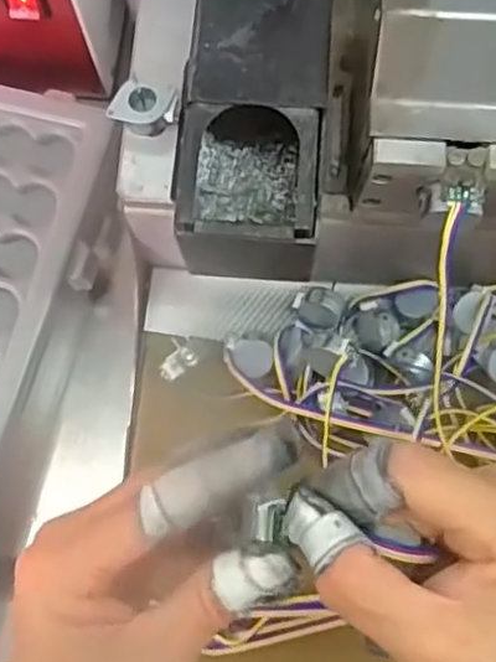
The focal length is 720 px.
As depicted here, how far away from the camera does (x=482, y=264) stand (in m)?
0.42

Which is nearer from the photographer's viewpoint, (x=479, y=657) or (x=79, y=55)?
(x=479, y=657)

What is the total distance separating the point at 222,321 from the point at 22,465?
0.510 feet

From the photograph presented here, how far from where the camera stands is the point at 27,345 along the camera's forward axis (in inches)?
16.64

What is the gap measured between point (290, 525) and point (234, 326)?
0.692 feet

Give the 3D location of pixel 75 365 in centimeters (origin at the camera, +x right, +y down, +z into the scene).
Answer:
(-12.3, 2.4, 51.0)

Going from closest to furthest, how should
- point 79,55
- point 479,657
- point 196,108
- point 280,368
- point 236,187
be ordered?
point 479,657
point 196,108
point 236,187
point 280,368
point 79,55

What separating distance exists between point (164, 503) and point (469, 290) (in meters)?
0.26

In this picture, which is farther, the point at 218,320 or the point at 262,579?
the point at 218,320

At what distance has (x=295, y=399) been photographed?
40.8 cm

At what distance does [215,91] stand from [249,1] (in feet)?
0.14

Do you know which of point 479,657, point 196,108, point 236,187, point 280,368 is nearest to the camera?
point 479,657

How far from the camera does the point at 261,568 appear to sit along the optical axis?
0.22 metres

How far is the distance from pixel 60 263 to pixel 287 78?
21.4 centimetres

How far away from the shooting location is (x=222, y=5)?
280 mm

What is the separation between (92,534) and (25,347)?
8.70 inches

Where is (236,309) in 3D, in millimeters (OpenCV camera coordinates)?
(-7, -13, 428)

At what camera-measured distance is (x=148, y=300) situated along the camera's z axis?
1.399ft

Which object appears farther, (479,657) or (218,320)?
(218,320)

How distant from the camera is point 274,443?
222mm

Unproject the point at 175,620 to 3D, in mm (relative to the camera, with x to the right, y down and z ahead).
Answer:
(-22, 86, 224)

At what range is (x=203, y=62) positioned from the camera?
0.898 ft

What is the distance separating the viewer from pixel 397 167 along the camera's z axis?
0.28 m
